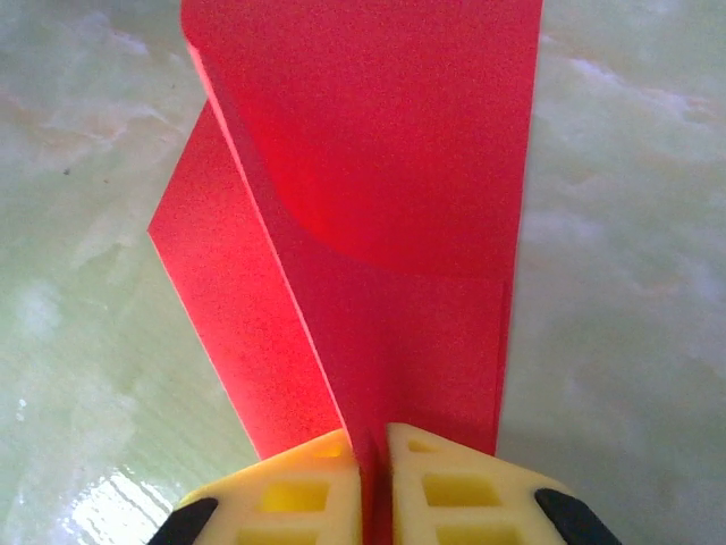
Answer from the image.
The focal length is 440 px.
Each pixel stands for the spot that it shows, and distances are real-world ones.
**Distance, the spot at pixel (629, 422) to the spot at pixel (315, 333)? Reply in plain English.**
The direct distance between the spot at pixel (629, 422) and the spot at pixel (315, 333) works out to 7.2 cm.

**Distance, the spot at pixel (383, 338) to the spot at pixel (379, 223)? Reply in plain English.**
The direct distance between the spot at pixel (383, 338) and the spot at pixel (379, 223) works out to 3.1 cm.

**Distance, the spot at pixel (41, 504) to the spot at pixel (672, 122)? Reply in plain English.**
The direct distance between the spot at pixel (41, 504) and the spot at pixel (672, 122) works out to 18.6 cm.

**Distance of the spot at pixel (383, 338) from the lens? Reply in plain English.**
Along the camera's viewing axis, the spot at pixel (383, 338) is 10.3 cm out.

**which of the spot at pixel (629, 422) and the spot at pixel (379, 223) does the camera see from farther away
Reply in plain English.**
Of the spot at pixel (629, 422) and the spot at pixel (379, 223), the more remote from the camera is the spot at pixel (379, 223).

